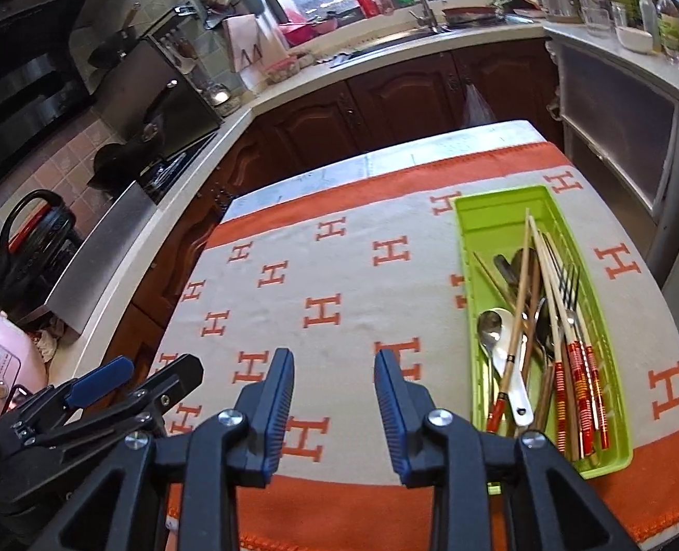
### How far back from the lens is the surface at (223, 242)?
Around 0.586 m.

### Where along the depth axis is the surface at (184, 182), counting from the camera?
Around 0.674 m.

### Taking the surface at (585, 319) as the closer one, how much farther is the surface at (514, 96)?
Around 0.628 m.

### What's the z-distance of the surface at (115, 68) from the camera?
Around 0.721 m.

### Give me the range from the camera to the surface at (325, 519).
Around 0.211 m.

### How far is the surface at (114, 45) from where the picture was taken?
Around 0.670 m.

